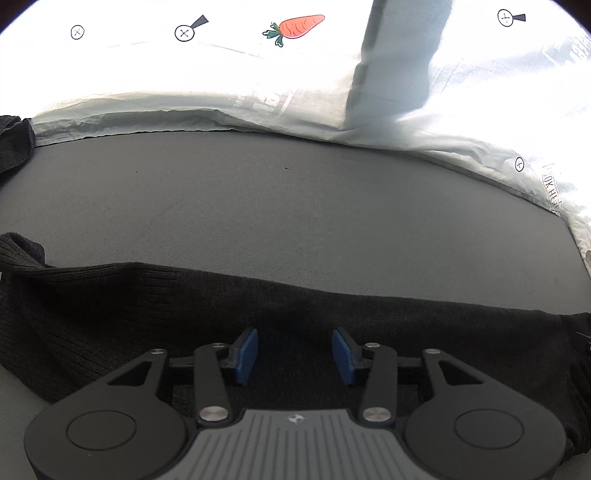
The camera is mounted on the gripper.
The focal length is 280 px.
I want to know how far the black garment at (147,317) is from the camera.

It's about 14.8 centimeters away.

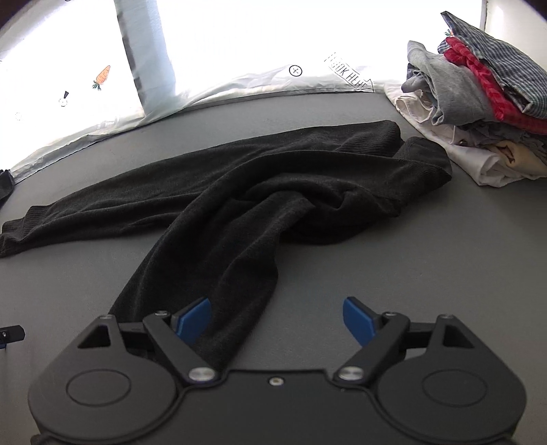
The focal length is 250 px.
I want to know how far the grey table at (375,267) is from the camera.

It's about 21.8 centimeters away.

